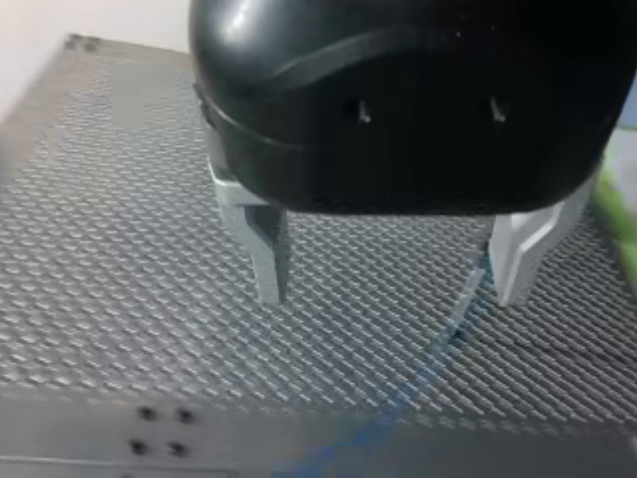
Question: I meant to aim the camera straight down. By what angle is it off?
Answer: approximately 50 deg

